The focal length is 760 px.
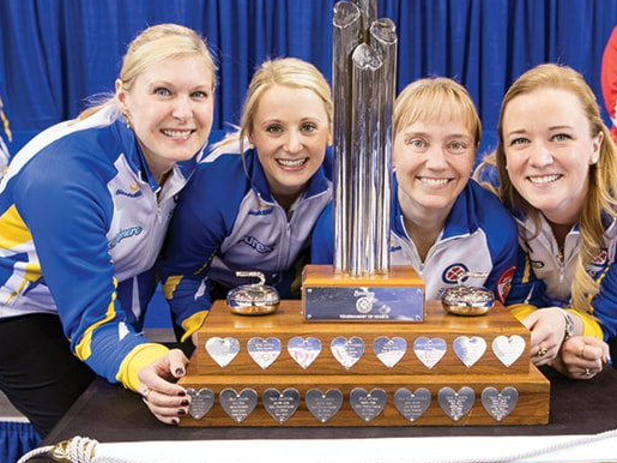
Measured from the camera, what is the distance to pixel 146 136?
1.38 m

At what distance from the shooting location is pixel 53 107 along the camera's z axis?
4.61m

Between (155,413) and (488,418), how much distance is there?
46cm

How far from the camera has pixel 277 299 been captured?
1.15 m

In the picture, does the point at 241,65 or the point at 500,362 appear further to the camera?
the point at 241,65

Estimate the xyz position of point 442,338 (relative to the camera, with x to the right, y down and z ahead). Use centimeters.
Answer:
(19, 15, 105)

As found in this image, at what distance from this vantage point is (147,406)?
1.13 meters

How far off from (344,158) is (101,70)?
12.3ft

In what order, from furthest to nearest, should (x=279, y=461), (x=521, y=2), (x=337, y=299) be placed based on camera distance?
1. (x=521, y=2)
2. (x=337, y=299)
3. (x=279, y=461)

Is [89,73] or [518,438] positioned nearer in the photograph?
[518,438]

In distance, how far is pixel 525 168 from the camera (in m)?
1.32

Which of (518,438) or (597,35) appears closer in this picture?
(518,438)

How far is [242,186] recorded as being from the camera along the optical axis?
1.56m

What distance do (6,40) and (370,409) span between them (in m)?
4.22

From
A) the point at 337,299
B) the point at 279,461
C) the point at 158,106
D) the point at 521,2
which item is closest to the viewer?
the point at 279,461

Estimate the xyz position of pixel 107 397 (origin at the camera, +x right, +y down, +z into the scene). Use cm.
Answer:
(-30, 25, 118)

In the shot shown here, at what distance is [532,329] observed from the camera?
1.25 metres

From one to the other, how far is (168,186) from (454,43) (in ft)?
11.1

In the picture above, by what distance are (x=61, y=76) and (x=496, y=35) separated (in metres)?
2.59

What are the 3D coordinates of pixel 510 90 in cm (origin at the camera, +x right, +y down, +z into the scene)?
(37, -26, 138)

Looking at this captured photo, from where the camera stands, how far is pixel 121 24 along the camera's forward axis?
14.8 ft

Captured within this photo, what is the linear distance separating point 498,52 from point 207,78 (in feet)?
11.3

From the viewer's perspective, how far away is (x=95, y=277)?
4.09 feet
